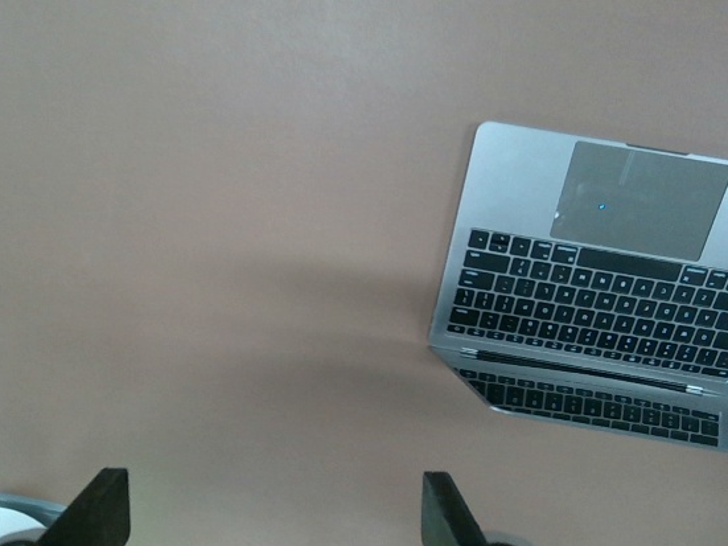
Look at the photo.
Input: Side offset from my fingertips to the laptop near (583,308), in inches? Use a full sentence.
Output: The lateral shift required before the jaws line up with the laptop near (583,308) is 10.4 in right.
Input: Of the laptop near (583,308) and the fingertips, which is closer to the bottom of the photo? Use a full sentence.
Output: The fingertips are nearer the bottom of the photo than the laptop near (583,308).
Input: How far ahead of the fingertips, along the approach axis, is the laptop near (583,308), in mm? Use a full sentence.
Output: The approach-axis offset between the TCP and the laptop near (583,308) is 309 mm.
